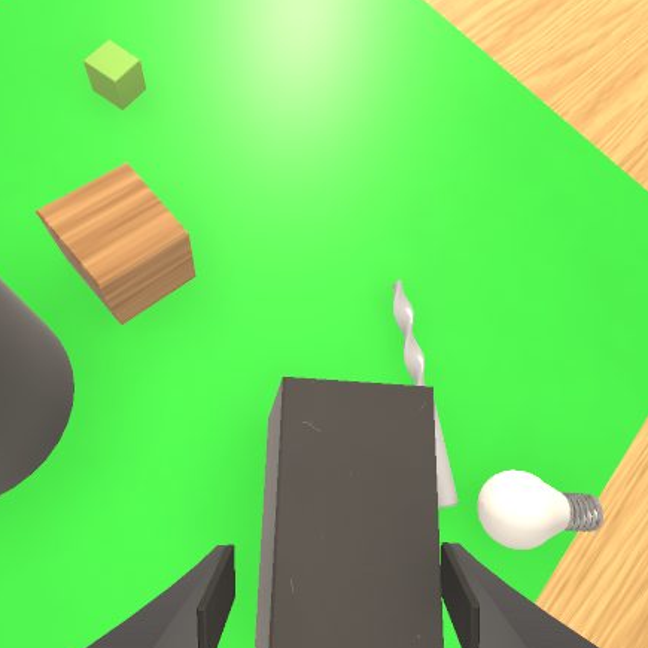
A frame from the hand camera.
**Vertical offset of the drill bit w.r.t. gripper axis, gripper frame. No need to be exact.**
Up: 0.05m

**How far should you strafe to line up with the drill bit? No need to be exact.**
Right: 0.04m

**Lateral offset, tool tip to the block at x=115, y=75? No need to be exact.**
Left: 0.11m

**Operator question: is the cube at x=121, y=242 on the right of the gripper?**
No

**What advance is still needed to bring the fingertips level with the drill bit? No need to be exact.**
Around 0.09m

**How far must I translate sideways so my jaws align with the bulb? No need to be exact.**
Right: 0.08m

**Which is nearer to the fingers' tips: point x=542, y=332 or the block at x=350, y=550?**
The block at x=350, y=550

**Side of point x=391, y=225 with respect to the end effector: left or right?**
Right

